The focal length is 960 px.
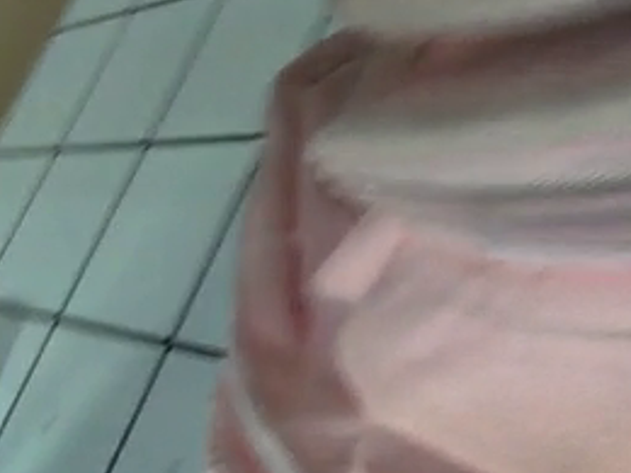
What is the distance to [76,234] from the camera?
1.634 ft

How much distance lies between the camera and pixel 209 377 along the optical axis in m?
0.361

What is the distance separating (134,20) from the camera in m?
0.589

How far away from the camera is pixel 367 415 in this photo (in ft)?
0.596

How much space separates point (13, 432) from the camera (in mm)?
438

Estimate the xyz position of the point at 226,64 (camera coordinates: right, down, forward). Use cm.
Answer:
(-4.3, -8.4, 48.1)

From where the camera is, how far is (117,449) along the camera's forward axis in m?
0.377

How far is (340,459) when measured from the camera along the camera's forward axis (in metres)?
0.179

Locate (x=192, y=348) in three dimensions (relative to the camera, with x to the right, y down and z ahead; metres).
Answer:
(-0.048, 0.045, 0.379)

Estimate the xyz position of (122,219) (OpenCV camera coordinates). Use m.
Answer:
(-0.094, -0.008, 0.471)

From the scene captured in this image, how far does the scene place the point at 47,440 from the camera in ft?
1.364

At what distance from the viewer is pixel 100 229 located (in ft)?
1.583
